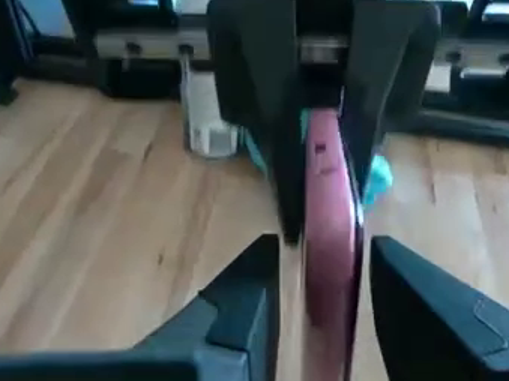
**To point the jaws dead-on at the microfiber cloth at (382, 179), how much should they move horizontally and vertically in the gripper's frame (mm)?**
Right: 79 millimetres and down: 117 millimetres.

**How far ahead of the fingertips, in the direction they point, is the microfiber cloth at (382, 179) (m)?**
Approximately 0.349 metres.

